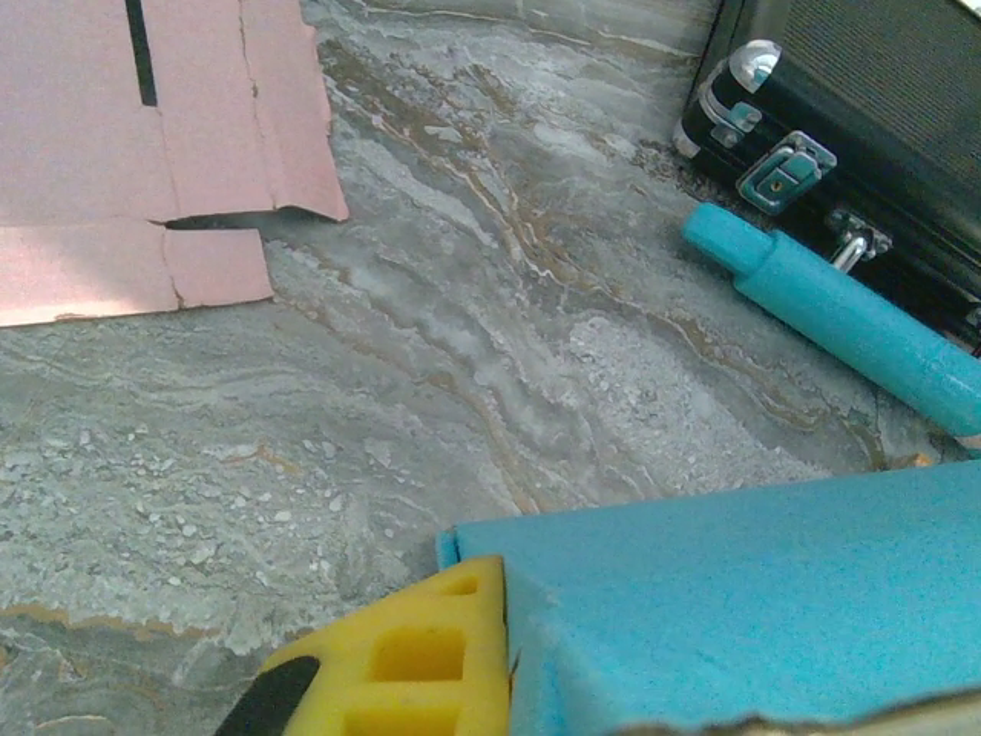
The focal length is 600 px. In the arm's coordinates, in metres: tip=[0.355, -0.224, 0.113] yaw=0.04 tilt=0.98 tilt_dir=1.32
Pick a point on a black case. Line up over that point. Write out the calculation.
Black case: at (833, 108)
Spot straight below the gripper: (376, 630)
Offset right in the image ≈ 0.166 m
Offset up in the image ≈ 0.211 m
Image right, in the arm's axes = (cos(yaw), sin(yaw)) = (cos(0.04), sin(0.04)) = (0.999, 0.040)
Image up, in the arm's axes = (-sin(yaw), cos(yaw)) = (-0.040, 0.999)
Move = offset right · image right + offset up · image up = 0.166 · (0.999, 0.040) + 0.211 · (-0.040, 0.999) = (0.157, 0.217) m
New position = tip + move = (0.355, -0.224) + (0.157, 0.217) = (0.512, -0.007) m
Length of the move = √(0.157² + 0.217²) = 0.268 m
Lined up already (within 0.02 m)? 0.268 ≥ 0.02, so no
